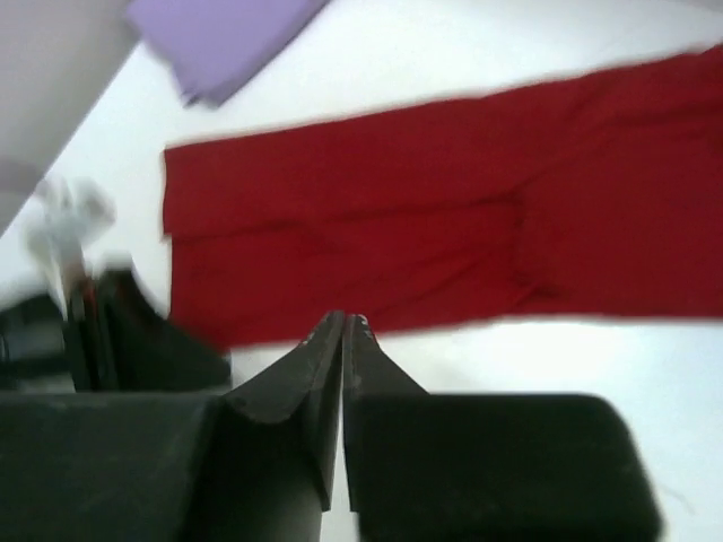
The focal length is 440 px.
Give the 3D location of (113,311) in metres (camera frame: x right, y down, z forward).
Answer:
(-0.181, 0.024, 0.320)

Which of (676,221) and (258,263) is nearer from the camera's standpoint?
(676,221)

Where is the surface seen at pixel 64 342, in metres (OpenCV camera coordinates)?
(-0.197, 0.043, 0.290)

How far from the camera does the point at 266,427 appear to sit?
43 millimetres

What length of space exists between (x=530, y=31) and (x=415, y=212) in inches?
9.21

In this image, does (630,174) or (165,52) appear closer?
(630,174)

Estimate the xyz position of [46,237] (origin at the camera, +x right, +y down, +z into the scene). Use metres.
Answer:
(-0.206, -0.026, 0.287)

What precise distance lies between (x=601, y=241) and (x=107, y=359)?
0.419 meters

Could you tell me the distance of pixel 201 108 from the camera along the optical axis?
54.6 cm

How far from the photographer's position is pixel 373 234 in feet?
1.497

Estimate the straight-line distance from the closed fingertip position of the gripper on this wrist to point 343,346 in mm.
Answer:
37

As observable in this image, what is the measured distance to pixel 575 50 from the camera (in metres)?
0.450

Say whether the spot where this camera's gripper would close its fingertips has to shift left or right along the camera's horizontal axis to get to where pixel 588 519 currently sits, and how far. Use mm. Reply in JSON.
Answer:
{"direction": "right", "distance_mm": 21}

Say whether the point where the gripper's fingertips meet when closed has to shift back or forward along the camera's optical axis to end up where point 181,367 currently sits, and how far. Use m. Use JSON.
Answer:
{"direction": "forward", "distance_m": 0.204}

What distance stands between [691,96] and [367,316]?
36.9 centimetres

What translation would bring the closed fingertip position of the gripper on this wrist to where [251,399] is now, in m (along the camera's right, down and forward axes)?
(-0.013, 0.005, -0.072)

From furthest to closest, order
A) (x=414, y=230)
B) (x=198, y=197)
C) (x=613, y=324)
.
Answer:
(x=198, y=197), (x=414, y=230), (x=613, y=324)

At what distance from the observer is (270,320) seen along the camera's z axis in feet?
1.524

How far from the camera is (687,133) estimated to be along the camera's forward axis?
1.328ft

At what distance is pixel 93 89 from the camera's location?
59.8 centimetres

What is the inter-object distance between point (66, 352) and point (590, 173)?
1.506ft

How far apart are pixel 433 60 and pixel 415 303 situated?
272 millimetres

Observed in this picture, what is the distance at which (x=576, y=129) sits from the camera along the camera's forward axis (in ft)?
1.412

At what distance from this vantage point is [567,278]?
40.4 centimetres

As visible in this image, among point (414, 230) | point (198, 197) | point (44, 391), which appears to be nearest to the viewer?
point (44, 391)

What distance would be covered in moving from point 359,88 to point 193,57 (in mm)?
213

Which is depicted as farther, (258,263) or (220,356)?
(258,263)
